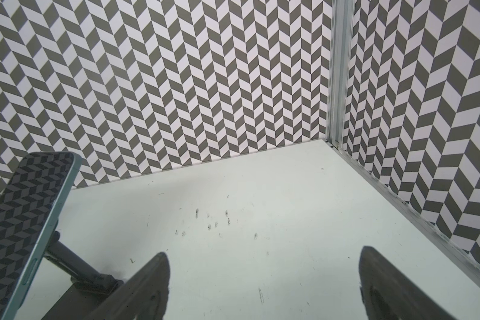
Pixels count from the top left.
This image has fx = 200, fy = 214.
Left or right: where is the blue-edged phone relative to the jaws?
Left.
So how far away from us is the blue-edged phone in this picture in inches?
The depth is 6.8 inches.
